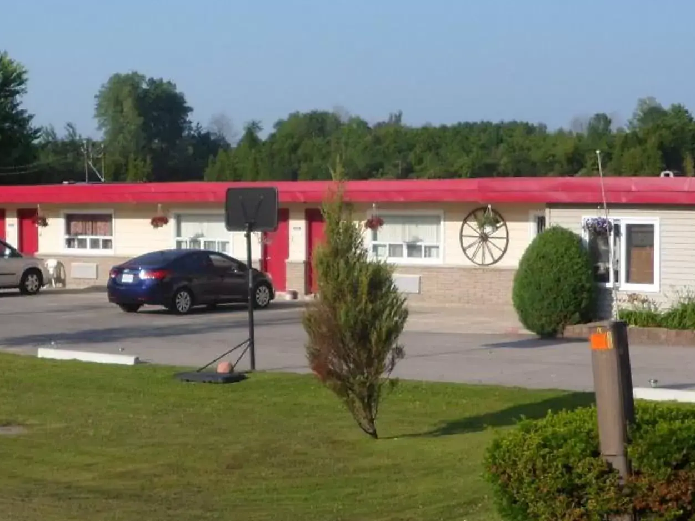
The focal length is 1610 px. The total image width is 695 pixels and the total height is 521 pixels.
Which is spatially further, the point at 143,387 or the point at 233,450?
the point at 143,387

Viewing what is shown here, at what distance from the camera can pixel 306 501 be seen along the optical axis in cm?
1497

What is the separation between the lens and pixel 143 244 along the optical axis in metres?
42.3

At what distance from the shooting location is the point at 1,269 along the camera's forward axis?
40.5 meters

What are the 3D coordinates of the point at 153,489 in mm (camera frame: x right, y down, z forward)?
(-1910, 2270, 15798)

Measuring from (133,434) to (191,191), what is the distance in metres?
21.4

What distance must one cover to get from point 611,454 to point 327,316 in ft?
21.0

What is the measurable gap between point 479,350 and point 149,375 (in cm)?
574

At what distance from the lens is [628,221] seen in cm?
3043

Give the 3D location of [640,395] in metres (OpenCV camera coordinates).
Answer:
(3.52, 1.64, 20.01)

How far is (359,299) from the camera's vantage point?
17.5 meters

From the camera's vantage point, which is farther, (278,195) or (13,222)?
(13,222)

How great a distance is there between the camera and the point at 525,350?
26419mm

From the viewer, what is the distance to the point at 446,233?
1394 inches

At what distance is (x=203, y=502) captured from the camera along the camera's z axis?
15099 mm

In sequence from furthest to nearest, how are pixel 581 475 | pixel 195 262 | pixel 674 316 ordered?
pixel 195 262 > pixel 674 316 > pixel 581 475

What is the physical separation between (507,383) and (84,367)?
6820mm

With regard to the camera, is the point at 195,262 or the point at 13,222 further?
the point at 13,222

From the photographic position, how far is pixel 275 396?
21.3 m

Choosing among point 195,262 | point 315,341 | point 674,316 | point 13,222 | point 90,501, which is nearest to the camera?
point 90,501

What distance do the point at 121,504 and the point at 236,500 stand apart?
1.09 meters

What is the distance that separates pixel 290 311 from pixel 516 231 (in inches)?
196

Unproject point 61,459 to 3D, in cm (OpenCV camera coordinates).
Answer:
(-314, 219, 1748)
